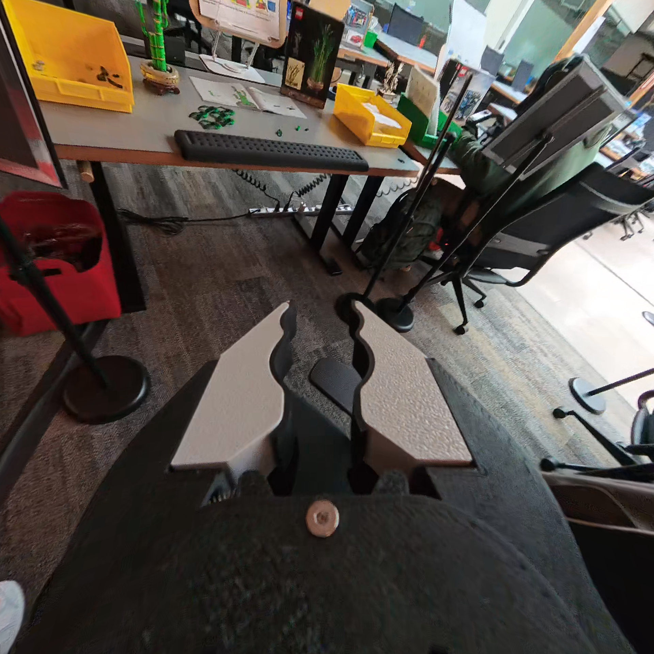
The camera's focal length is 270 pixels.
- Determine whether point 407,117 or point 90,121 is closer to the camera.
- Point 90,121
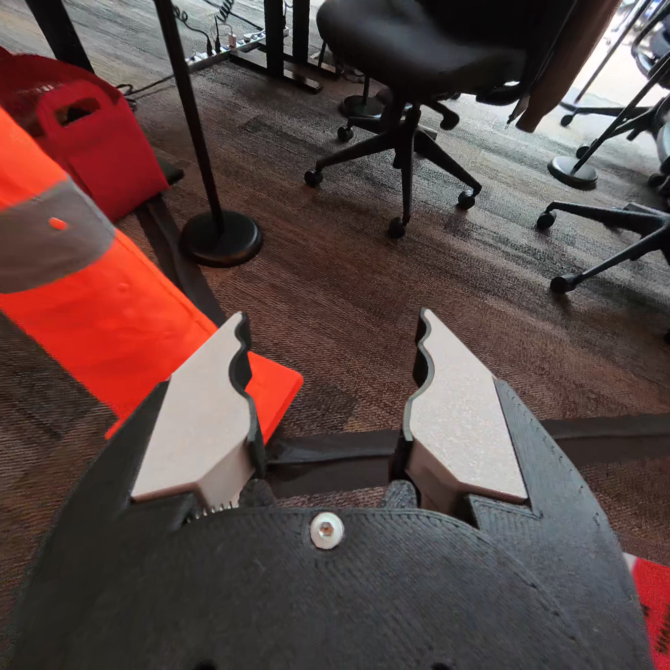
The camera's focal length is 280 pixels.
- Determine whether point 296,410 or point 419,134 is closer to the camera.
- Point 296,410
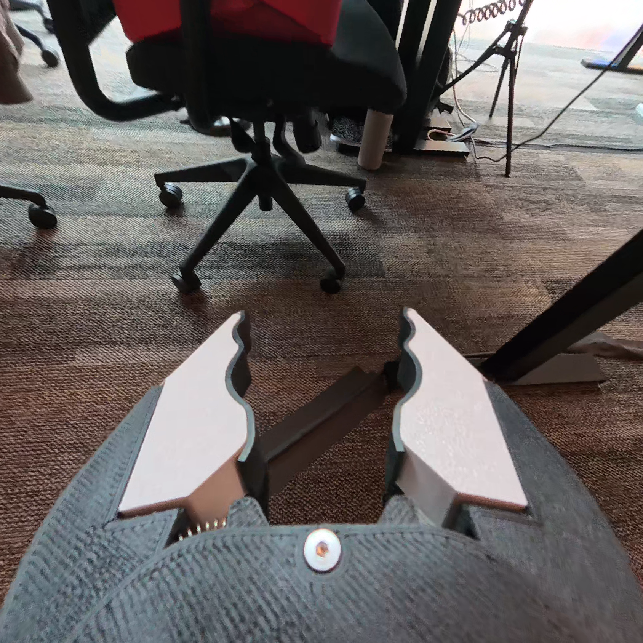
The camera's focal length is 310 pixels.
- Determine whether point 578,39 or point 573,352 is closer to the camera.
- Point 573,352
